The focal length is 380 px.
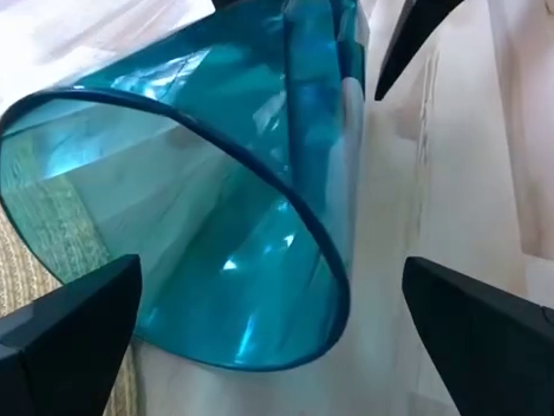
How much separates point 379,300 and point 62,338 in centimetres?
11.0

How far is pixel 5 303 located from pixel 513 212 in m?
0.211

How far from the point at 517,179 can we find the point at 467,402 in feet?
0.474

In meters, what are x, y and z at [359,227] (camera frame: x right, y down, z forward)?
(0.035, 0.008, 0.166)

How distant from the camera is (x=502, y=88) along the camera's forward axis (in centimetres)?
25.3

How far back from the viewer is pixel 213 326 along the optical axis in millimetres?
129

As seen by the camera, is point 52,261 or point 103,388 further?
point 52,261

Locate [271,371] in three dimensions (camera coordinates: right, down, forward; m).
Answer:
(-0.002, 0.051, 0.120)

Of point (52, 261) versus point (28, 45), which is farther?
point (28, 45)

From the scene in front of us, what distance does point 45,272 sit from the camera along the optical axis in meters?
0.135

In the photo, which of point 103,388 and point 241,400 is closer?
point 103,388

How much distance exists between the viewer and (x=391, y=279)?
15.0 centimetres

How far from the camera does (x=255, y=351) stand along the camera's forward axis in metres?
0.123

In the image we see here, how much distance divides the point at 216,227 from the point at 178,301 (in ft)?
0.118

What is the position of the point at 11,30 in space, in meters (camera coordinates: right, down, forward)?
(-0.192, -0.129, 0.260)

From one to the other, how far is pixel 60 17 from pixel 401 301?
30.8cm

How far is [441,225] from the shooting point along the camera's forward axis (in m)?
0.171

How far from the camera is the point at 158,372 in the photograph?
0.388ft

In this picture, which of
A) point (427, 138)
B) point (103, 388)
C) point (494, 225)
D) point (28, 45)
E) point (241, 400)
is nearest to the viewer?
point (103, 388)

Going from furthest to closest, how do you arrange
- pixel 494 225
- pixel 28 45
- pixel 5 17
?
pixel 5 17
pixel 28 45
pixel 494 225

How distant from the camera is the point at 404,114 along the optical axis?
0.225 metres

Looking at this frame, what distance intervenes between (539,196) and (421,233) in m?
0.067

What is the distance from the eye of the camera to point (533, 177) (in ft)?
0.646
